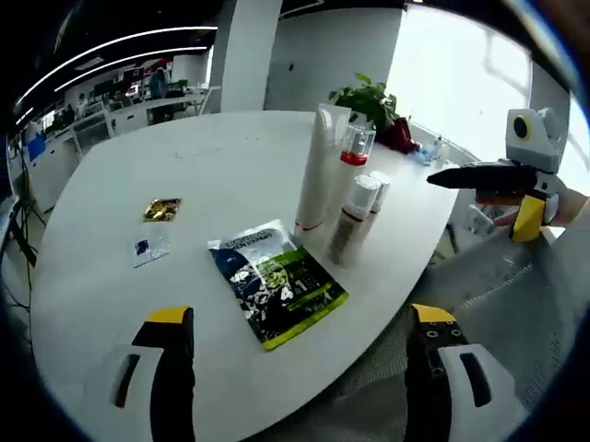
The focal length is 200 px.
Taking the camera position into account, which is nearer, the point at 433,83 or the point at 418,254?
the point at 418,254

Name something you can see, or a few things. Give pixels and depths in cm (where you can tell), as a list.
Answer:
- flat sachet (277, 281): 22.0 cm
- pump bottle (357, 147): 22.6 cm
- white table (111, 184)
- tall white tube (318, 166): 19.8 cm

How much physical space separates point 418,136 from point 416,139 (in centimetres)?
4.3

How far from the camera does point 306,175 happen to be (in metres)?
0.211

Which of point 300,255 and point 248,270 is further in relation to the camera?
point 300,255

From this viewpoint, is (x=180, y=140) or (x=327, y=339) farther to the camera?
(x=180, y=140)

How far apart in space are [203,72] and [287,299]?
5440 mm

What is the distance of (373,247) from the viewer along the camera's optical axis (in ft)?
0.969

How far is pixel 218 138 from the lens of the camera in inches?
22.54

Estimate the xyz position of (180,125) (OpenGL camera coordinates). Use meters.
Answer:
(-0.546, 0.437, -0.695)

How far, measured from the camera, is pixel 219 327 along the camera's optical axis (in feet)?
0.547

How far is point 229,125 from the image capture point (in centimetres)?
71.7

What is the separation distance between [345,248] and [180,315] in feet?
0.653

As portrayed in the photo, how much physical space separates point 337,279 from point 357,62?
113.17 inches

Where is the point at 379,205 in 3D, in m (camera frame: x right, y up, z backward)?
(0.097, 0.018, -0.224)

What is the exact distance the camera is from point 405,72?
1575 millimetres

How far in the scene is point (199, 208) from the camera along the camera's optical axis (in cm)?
29.8

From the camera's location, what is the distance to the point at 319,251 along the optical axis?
0.270 meters
